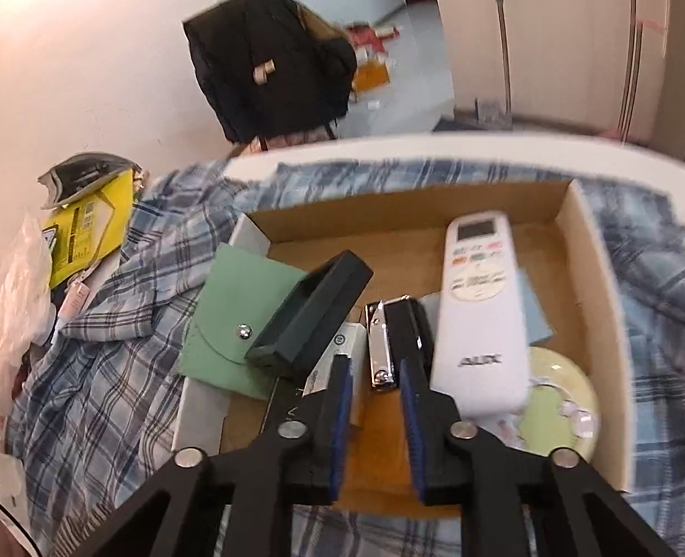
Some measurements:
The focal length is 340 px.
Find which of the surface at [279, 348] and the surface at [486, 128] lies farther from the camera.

the surface at [486, 128]

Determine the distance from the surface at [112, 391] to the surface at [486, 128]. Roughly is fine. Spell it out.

one hundred fifty-eight centimetres

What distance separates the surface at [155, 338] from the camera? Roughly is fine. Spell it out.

twenty-eight centimetres

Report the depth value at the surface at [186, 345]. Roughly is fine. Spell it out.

twenty centimetres

